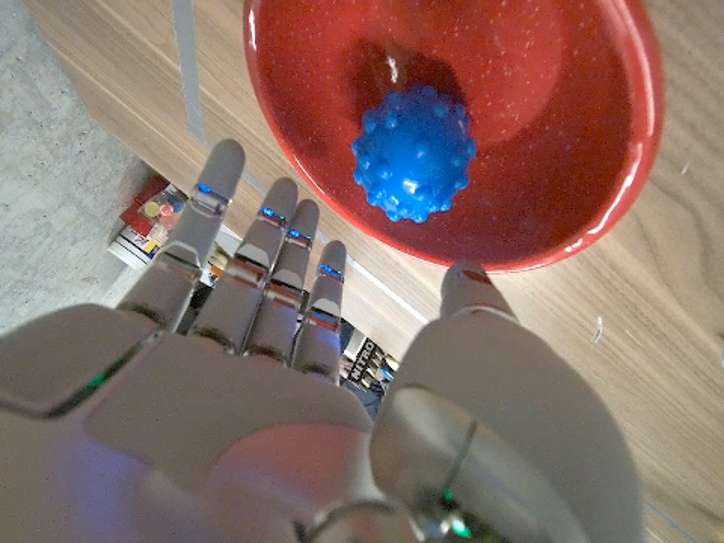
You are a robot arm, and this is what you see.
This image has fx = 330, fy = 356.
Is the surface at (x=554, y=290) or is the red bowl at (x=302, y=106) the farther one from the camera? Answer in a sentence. The surface at (x=554, y=290) is further away.
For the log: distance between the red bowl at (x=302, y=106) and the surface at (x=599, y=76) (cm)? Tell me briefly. About 13.2cm apart.
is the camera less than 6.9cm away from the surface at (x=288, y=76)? no
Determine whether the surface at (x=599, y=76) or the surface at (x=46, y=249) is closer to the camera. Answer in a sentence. The surface at (x=599, y=76) is closer.
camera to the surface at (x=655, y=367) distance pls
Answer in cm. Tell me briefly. Estimated at 27.6cm.
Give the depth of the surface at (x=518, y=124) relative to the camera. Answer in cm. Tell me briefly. About 17.5cm.
